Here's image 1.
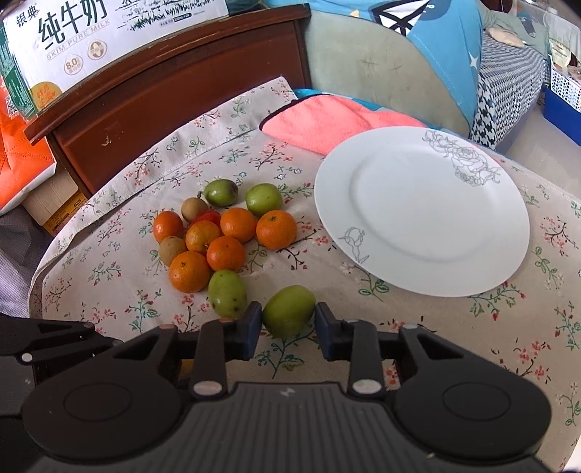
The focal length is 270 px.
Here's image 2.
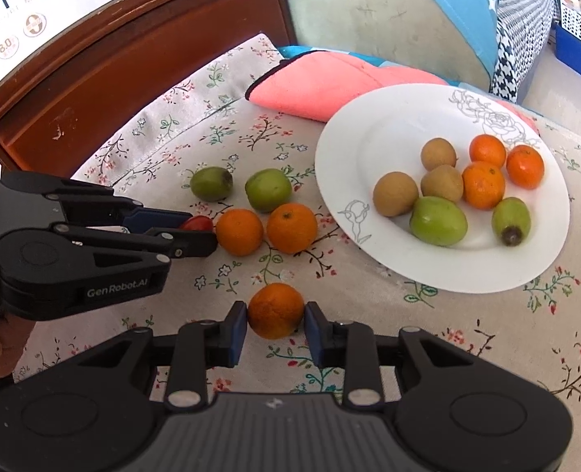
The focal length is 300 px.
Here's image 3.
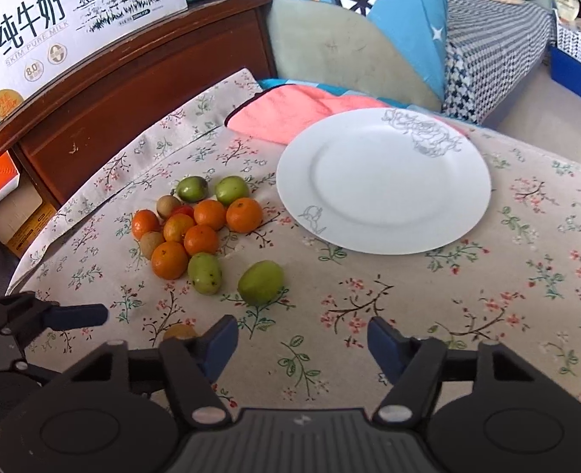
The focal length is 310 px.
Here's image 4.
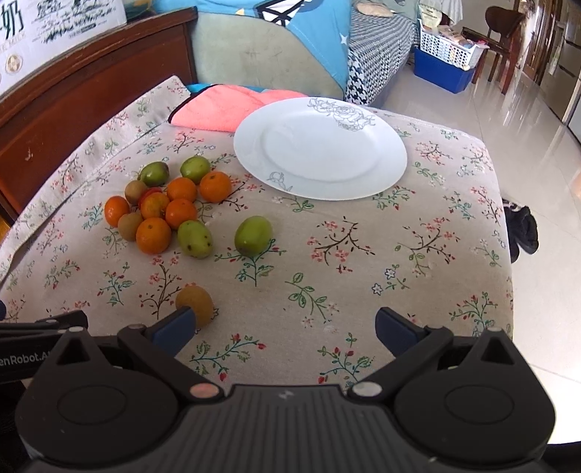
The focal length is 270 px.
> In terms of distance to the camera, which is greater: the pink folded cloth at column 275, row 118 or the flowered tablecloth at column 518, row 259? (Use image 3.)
The pink folded cloth.
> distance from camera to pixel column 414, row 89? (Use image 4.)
132.1 cm.
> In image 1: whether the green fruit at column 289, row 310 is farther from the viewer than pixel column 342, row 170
No.
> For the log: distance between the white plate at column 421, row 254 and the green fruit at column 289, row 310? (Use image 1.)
11.4 cm.
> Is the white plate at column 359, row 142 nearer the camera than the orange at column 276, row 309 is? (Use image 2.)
No.
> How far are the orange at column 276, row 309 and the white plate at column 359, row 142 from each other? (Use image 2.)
15.7 cm.
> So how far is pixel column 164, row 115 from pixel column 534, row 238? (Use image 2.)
38.4 cm.
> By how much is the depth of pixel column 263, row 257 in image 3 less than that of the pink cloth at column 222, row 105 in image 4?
10.0 cm.
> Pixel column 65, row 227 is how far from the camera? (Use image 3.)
34.9 cm.
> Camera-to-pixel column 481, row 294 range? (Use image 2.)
15.4 cm.
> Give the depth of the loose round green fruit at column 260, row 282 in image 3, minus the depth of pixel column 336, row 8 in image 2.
-12.9 cm.
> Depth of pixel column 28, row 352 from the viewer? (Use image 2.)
18.9 cm.
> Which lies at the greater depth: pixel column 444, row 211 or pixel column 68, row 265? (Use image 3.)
Pixel column 68, row 265.
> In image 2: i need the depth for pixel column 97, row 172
28.9 cm.
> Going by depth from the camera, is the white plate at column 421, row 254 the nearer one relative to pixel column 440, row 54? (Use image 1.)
Yes.
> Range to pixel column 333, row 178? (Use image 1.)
24.3 cm.
